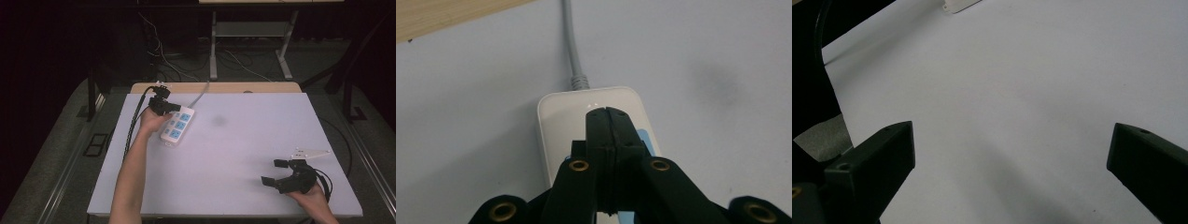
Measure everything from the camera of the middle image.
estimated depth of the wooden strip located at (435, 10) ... 20.5 cm
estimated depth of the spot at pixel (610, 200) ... 8.0 cm
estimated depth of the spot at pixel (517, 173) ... 14.8 cm
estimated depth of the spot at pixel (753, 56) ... 25.8 cm
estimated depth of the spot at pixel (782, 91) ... 24.6 cm
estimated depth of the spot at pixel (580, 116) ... 14.3 cm
